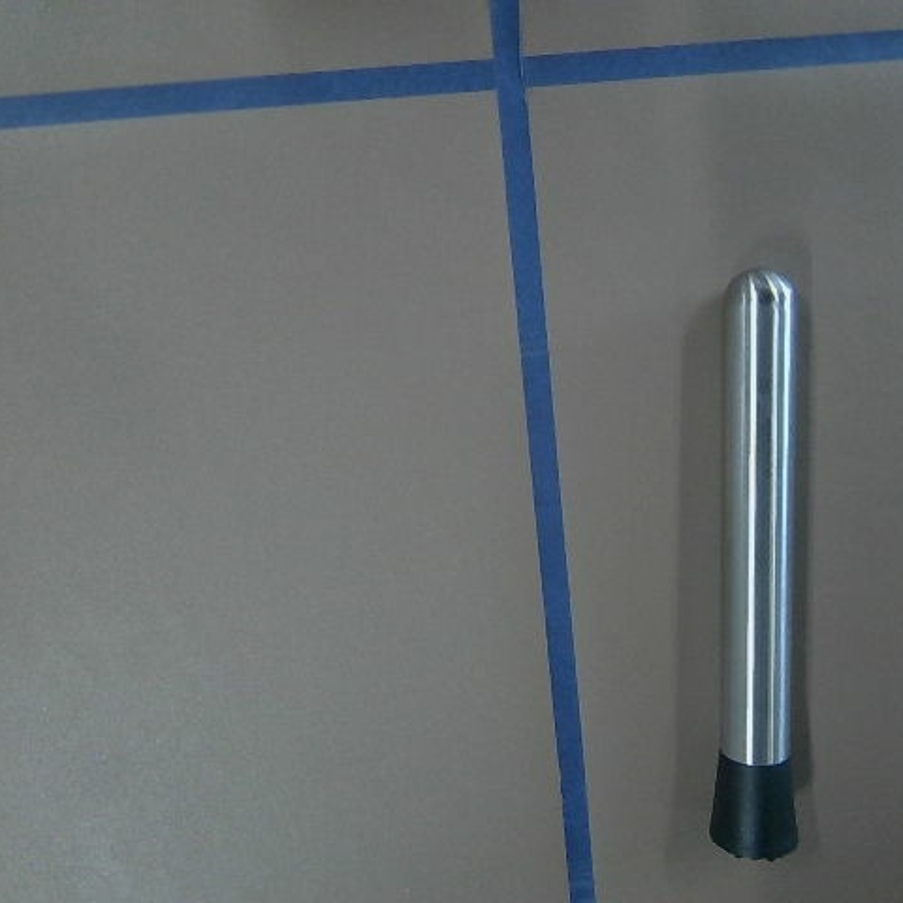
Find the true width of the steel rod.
approximately 0.027 metres
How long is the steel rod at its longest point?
approximately 0.209 metres
